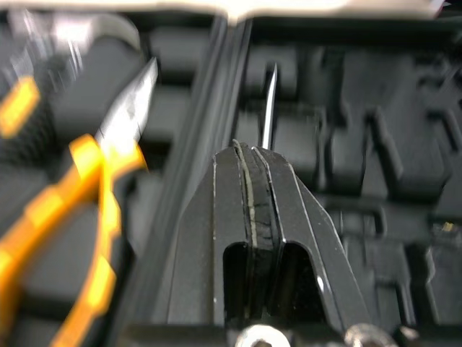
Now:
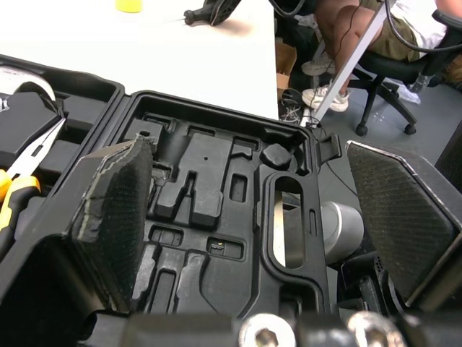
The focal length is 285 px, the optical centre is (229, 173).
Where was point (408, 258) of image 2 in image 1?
on the gripper
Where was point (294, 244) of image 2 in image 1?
out of view
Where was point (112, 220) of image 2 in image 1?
on the gripper
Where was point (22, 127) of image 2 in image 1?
[103, 77]
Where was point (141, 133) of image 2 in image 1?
[267, 65]
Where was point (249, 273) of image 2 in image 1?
out of view
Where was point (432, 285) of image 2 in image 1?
on the gripper
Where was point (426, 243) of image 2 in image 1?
on the gripper
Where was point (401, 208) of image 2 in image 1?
on the gripper
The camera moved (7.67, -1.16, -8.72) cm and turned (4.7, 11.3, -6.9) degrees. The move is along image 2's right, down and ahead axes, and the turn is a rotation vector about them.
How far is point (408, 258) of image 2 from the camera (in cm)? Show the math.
In image 1: it moves with the camera, so can't triangulate
Depth by eye ≈ 6.8 cm
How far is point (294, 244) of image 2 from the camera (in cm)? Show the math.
In image 1: out of view, so can't triangulate
Depth by eye ≈ 23.7 cm
